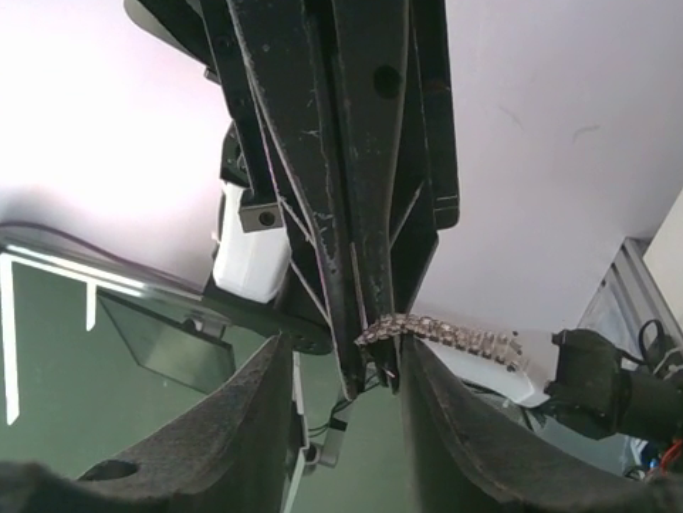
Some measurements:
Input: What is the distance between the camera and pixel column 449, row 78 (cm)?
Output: 19.6 cm or so.
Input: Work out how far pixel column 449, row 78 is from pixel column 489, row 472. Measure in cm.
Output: Just about 15.1 cm.
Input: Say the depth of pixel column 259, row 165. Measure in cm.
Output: Estimated at 21.7 cm.
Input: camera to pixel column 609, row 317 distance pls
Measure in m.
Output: Roughly 0.798 m.
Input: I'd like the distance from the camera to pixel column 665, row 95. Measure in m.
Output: That's 0.729 m.
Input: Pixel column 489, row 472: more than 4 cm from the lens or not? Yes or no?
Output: yes
